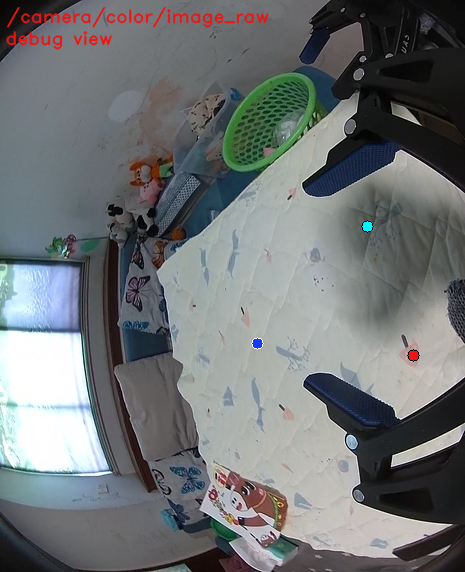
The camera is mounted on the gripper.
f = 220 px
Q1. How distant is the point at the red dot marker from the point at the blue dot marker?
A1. 24.2 cm.

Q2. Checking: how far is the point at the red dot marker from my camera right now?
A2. 17.4 cm.

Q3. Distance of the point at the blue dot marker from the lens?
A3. 35.8 cm.

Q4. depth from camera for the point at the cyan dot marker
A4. 22.2 cm.

